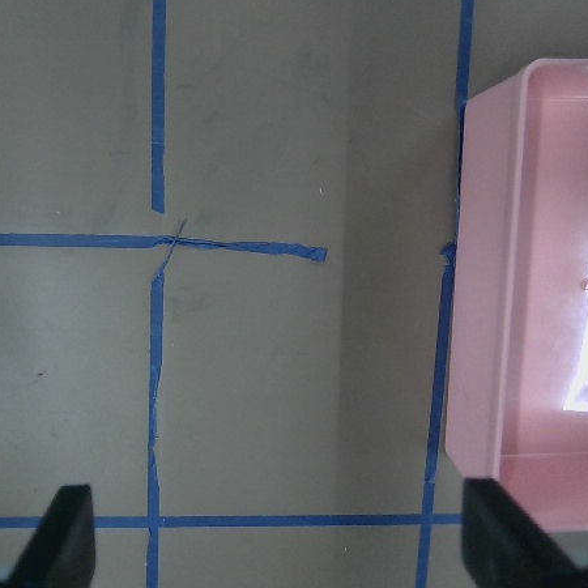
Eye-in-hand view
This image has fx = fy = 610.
To grasp the pink bin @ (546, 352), the jaws have to slide right.
Ignoring sideways offset, the pink bin is ahead of the fingertips along the tool axis by 347 mm.
